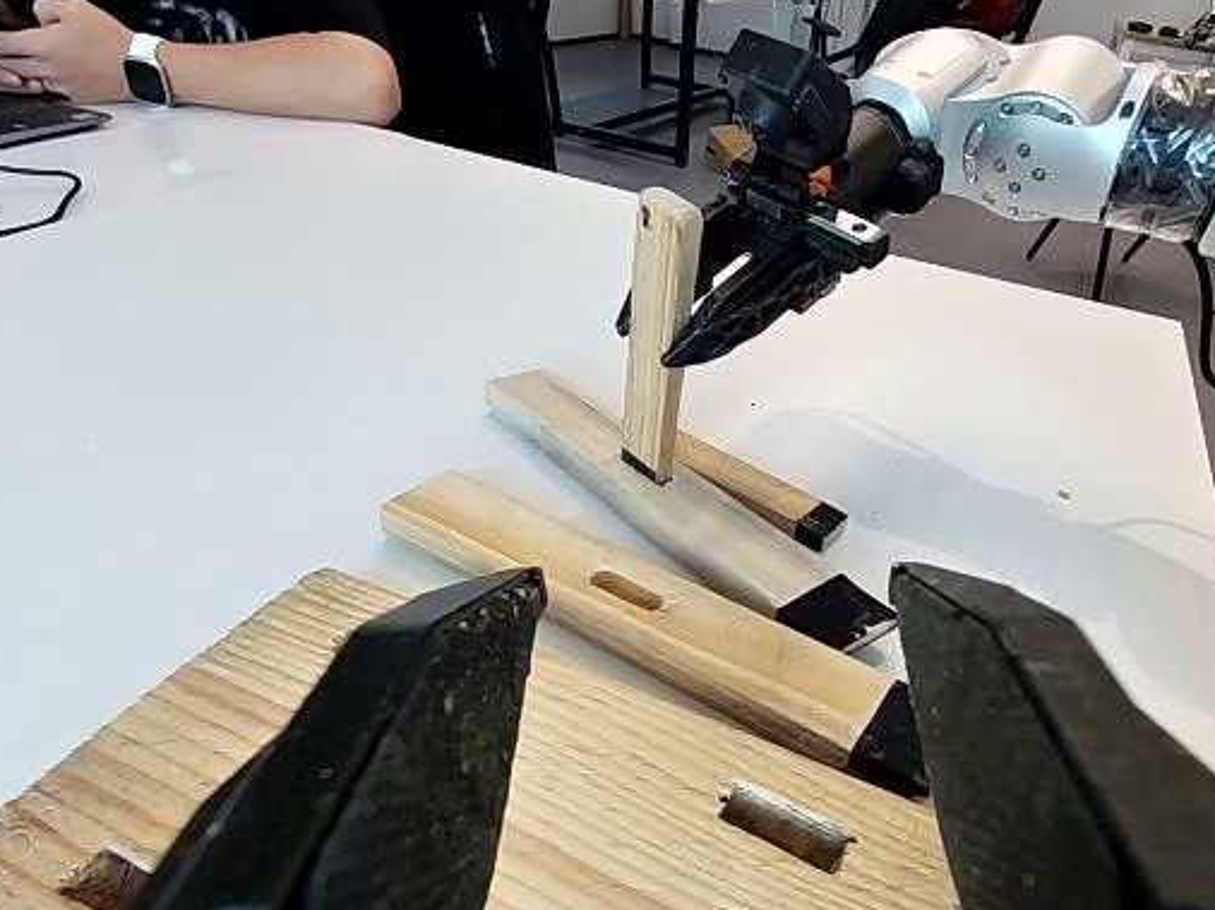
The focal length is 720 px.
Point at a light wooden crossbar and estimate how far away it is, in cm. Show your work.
Position in the image: (659, 325)
Opposite edges: (644, 475), (672, 193)
Size in pixels = √((672 − 644)² + (475 − 193)²) = 283 px
True size ≈ 11.6 cm
Distance from the camera = focal length × true size ÷ size in pixels = 720 × 11.6 ÷ 283 = 29.5 cm
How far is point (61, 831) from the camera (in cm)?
17.5
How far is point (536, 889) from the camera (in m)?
0.18
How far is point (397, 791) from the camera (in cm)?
6.1
